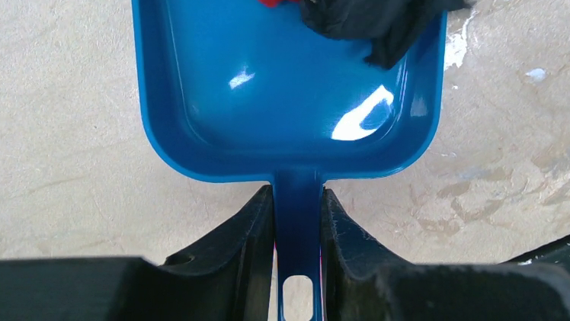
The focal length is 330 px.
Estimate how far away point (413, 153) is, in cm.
13.7
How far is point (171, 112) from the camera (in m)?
0.138
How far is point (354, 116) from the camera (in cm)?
15.4
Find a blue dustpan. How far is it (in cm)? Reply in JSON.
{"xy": [270, 109], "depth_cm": 15.0}
